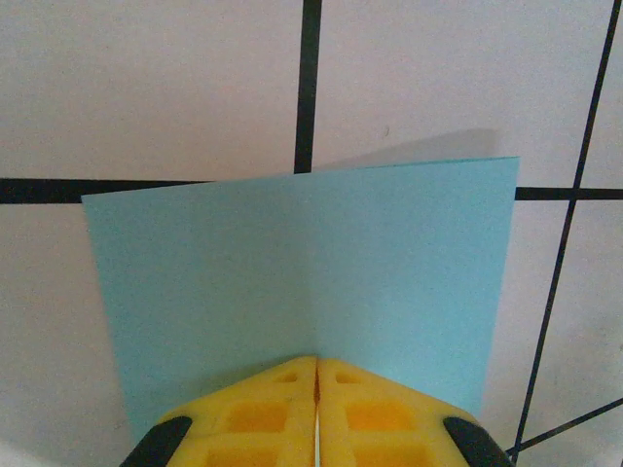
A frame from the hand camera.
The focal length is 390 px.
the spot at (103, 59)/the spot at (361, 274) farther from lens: the spot at (361, 274)
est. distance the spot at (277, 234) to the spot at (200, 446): 4.1 cm
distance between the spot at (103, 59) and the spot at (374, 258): 6.7 cm
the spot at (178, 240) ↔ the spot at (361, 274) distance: 4.3 cm
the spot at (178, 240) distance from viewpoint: 7.2 cm
